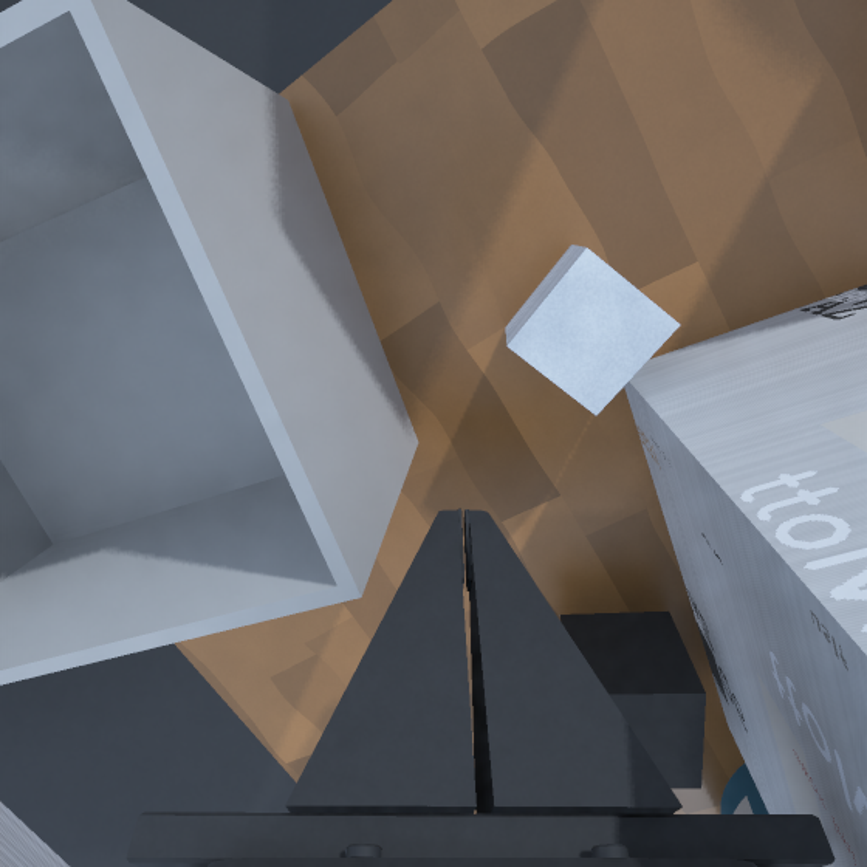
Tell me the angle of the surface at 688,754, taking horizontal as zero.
About 0°
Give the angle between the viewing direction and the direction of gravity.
About 21°
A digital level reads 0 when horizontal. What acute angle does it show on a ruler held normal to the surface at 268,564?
About 0°
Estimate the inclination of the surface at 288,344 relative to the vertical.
About 0°
